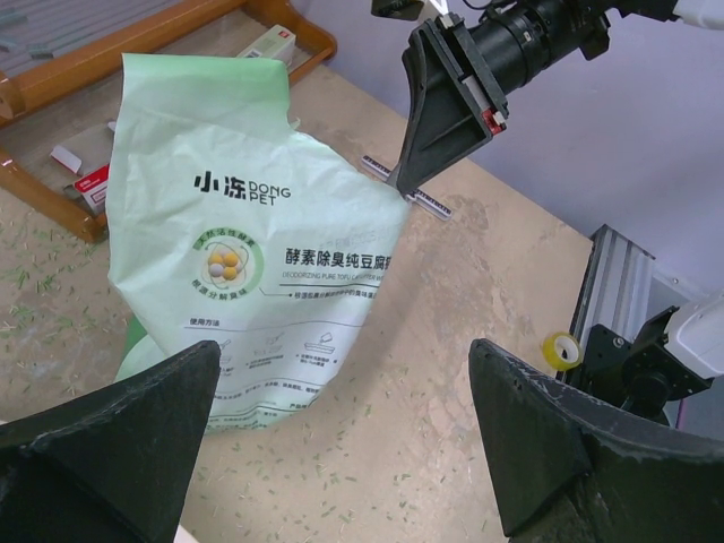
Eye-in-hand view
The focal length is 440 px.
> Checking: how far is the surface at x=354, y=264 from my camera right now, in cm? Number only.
33.2
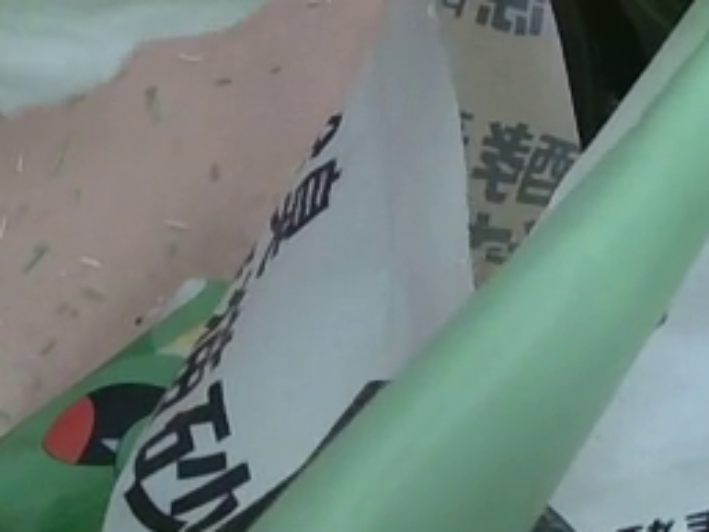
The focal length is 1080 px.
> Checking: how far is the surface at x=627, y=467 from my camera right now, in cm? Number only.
16.9
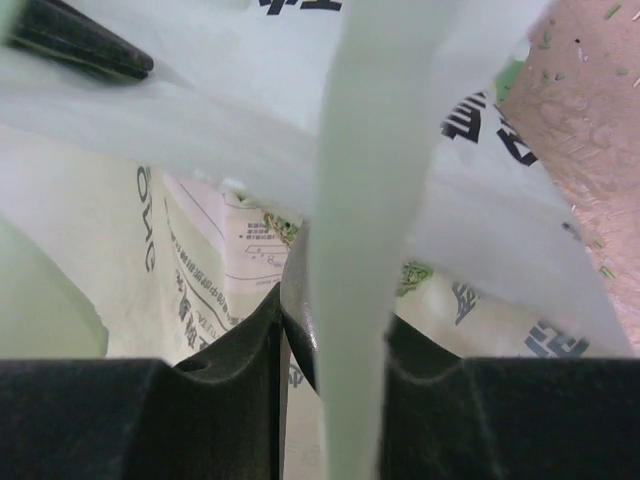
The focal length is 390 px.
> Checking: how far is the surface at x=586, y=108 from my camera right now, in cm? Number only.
19.9
